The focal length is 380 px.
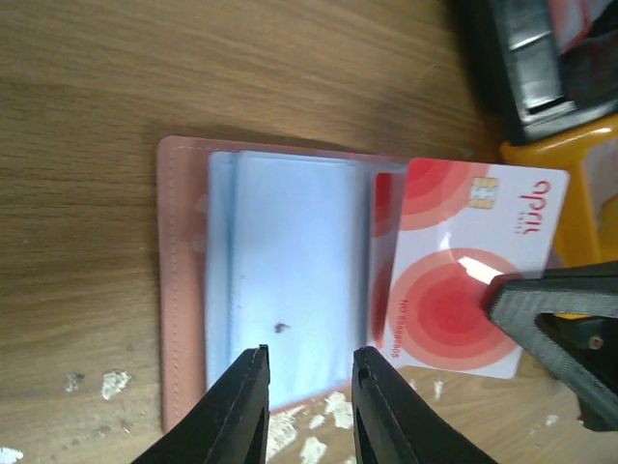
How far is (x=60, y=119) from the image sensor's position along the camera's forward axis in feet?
0.343

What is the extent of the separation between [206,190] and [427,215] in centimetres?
8.0

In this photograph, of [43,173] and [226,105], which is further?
[226,105]

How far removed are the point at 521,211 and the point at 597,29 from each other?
136 mm

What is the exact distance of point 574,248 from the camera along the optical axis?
0.212 meters

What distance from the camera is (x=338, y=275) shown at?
152 mm

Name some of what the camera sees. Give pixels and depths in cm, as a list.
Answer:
- red-and-white credit card (463,280): 14.5 cm

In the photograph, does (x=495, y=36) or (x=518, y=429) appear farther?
(x=518, y=429)

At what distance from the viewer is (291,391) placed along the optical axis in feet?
0.484

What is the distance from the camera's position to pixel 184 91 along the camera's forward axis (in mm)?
122

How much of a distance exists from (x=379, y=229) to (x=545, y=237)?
6.1 cm

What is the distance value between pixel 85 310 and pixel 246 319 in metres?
0.050

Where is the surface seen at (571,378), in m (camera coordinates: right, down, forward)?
(0.097, 0.052, 0.138)

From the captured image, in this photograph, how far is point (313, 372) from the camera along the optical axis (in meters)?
0.152

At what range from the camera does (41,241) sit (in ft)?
0.345

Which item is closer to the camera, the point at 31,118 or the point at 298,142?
the point at 31,118

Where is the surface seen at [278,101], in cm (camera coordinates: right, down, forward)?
(-1.1, -5.0, 14.1)

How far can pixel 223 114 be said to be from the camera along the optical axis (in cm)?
13.0
